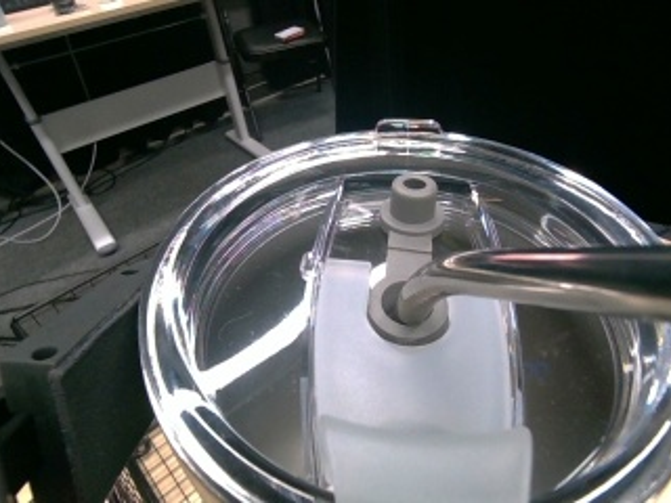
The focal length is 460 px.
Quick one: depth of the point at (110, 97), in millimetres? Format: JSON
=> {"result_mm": 1740}
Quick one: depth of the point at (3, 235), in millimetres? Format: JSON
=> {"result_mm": 1818}
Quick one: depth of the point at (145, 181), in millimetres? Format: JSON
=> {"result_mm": 2018}
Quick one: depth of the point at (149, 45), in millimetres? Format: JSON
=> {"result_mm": 1790}
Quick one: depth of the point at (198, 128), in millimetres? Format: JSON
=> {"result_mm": 2339}
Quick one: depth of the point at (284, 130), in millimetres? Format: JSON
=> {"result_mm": 2232}
